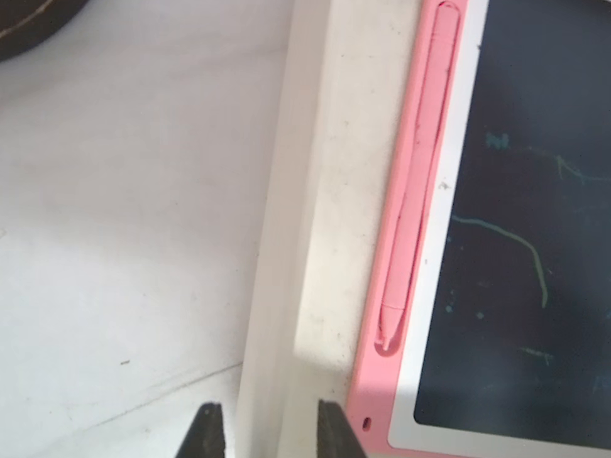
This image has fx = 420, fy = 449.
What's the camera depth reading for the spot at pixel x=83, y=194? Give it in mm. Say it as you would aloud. One hundred thirty-two millimetres.
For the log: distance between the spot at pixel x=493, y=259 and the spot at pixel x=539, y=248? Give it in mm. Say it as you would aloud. Eighteen millimetres.
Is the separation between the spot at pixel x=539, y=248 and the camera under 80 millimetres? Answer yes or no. No.
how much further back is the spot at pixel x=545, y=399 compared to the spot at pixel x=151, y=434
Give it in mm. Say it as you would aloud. Twenty-five millimetres.
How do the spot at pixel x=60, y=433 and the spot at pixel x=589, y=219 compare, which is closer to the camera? The spot at pixel x=60, y=433.
